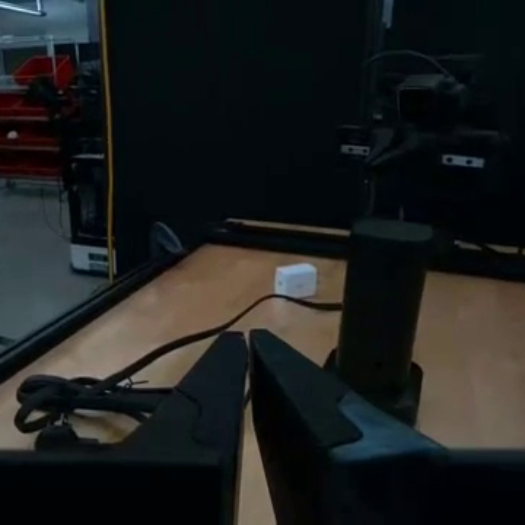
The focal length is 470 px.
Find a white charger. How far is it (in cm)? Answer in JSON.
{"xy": [298, 276], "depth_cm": 60.8}
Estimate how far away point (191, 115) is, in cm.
141.5
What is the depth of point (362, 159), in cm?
59.1
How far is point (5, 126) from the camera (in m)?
4.593
